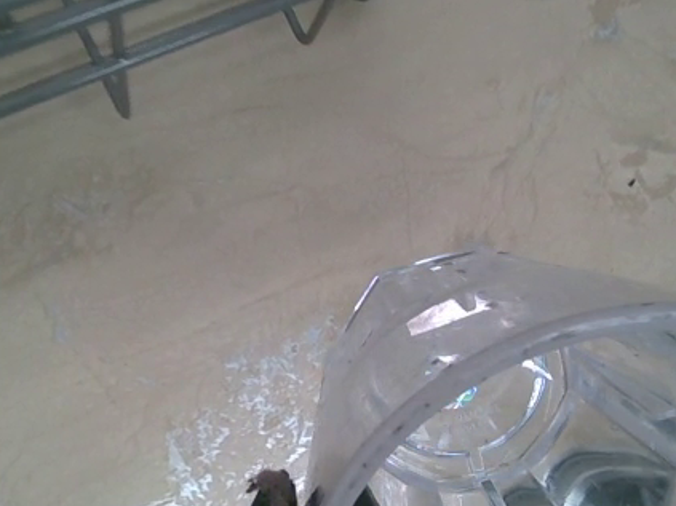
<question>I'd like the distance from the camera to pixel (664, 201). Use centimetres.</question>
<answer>Close to 37.6cm.</answer>
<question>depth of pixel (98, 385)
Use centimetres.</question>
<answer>Roughly 27.5cm from the viewpoint.</answer>
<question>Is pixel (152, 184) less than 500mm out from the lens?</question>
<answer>Yes</answer>
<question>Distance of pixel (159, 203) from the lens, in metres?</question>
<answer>That's 0.294m.</answer>
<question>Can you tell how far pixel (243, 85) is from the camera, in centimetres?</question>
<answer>Roughly 31.3cm from the viewpoint.</answer>
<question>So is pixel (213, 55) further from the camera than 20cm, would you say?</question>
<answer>Yes</answer>
